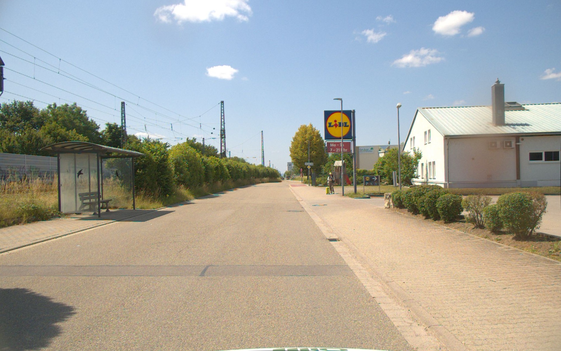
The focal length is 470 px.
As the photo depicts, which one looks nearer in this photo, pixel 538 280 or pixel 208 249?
pixel 538 280

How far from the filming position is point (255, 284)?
712 cm

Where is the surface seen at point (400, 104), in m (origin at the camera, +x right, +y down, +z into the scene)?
(8.11, -4.56, 33.32)

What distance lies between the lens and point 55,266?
8570 mm

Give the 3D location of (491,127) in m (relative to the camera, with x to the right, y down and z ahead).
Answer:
(16.48, -3.45, 37.62)

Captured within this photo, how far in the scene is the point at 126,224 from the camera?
16018 mm

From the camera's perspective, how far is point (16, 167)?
154 ft

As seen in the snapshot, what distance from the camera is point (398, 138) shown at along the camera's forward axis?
3388cm

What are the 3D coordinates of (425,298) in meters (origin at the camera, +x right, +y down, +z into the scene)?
(1.80, 1.53, 6.05)

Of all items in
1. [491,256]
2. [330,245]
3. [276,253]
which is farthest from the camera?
[330,245]

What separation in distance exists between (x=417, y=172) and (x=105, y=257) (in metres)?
42.3

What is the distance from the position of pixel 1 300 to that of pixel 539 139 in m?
37.5

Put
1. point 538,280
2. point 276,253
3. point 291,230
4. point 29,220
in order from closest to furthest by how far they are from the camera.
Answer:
1. point 538,280
2. point 276,253
3. point 291,230
4. point 29,220

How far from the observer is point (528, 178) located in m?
35.6

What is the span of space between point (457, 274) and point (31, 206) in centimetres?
1401

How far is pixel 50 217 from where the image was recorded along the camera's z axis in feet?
52.6

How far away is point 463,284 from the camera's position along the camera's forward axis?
22.1ft

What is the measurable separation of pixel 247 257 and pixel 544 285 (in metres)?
5.25

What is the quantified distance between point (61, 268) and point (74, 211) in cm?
920

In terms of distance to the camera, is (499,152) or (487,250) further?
(499,152)

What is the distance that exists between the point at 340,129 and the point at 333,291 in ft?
88.8

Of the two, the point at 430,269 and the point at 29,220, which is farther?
the point at 29,220

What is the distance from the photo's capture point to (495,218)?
1055 cm
